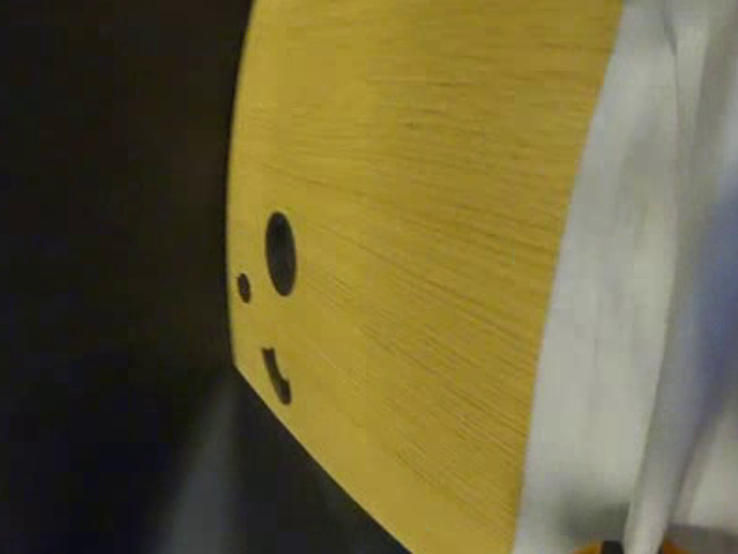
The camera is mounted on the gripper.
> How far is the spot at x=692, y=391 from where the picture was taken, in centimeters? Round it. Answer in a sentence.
The camera sees the spot at x=692, y=391 at a depth of 11 centimeters.
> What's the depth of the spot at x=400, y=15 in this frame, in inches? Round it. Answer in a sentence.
Along the camera's viewing axis, the spot at x=400, y=15 is 10 inches out.
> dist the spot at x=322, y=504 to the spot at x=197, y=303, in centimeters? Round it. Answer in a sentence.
The estimated distance from the spot at x=197, y=303 to the spot at x=322, y=504 is 25 centimeters.
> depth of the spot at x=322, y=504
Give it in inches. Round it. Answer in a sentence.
The z-distance from the camera to the spot at x=322, y=504 is 22 inches.
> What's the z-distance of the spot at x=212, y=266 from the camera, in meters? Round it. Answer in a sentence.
Seen from the camera, the spot at x=212, y=266 lies at a depth of 0.49 meters.
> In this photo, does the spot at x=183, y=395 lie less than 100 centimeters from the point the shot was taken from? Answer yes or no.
Yes.
